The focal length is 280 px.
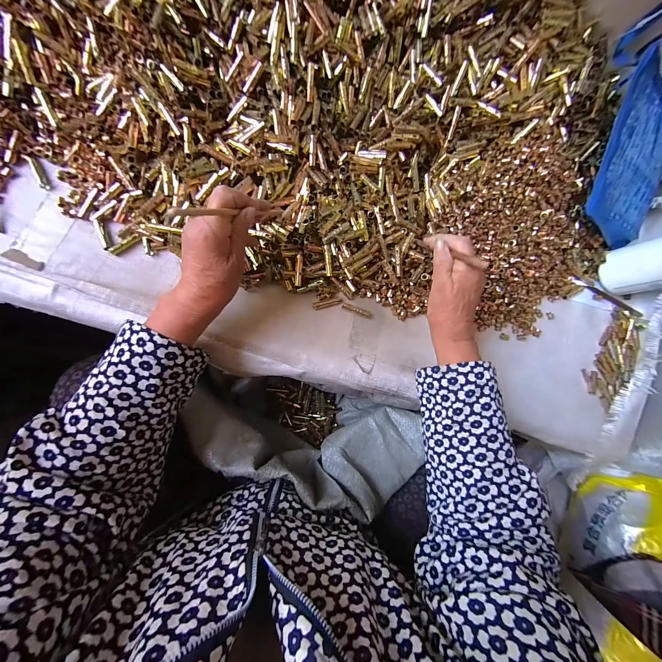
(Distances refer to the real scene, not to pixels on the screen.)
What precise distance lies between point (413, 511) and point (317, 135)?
54.2cm

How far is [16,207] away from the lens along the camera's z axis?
331 mm

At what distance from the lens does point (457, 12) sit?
1.130 ft

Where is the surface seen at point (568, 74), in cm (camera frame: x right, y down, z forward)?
(30.6, -33.1, 35.9)

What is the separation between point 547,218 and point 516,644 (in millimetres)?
450

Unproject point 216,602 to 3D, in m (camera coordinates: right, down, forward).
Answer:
(-0.078, 0.184, 0.189)

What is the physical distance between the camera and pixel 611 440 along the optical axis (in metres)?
0.400

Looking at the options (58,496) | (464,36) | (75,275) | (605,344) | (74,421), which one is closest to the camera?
(58,496)

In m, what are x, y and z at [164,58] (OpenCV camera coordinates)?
(-0.202, -0.331, 0.339)

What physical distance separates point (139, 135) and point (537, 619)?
0.590 meters

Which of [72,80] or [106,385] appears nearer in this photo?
[106,385]

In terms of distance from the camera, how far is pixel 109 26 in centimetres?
32.1

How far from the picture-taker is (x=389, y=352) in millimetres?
384

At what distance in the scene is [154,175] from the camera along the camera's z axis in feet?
1.134

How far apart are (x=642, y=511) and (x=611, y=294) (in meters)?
0.318

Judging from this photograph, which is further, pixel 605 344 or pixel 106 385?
pixel 605 344

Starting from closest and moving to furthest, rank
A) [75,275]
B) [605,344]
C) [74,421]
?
[74,421]
[75,275]
[605,344]

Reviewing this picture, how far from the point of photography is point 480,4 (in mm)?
335

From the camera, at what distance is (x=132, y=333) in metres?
0.265

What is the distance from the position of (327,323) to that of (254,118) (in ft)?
0.951

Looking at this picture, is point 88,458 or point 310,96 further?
point 310,96

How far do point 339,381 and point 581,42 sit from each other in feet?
1.769

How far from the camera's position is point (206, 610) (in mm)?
184
